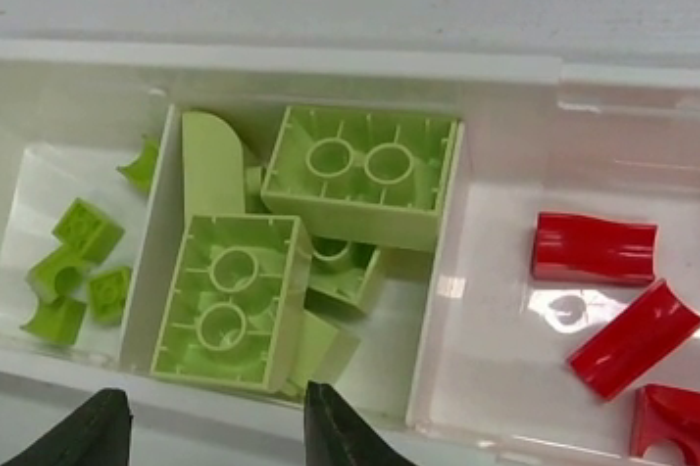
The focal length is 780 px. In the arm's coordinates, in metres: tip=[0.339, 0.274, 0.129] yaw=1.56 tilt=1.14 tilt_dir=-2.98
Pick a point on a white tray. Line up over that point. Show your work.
White tray: at (6, 130)
Spot straight below the gripper: (281, 420)
Error right in the picture ≈ -0.116 m
Error up in the picture ≈ 0.114 m
Picture right, in the arm's axes = (cos(yaw), sin(yaw)) = (cos(1.56), sin(1.56)) = (0.011, 1.000)
Picture up, in the arm's axes = (-sin(yaw), cos(yaw)) = (-1.000, 0.011)
Move = error right × picture right + error up × picture up = -0.116 × (0.011, 1.000) + 0.114 × (-1.000, 0.011) = (-0.115, -0.115) m
New position = tip + move = (0.339, 0.274) + (-0.115, -0.115) = (0.224, 0.159) m
Distance to move = √((-0.115)² + (-0.115)²) = 0.163 m
Lined up before the move (within 0.02 m)? 0.163 ≥ 0.02, so no
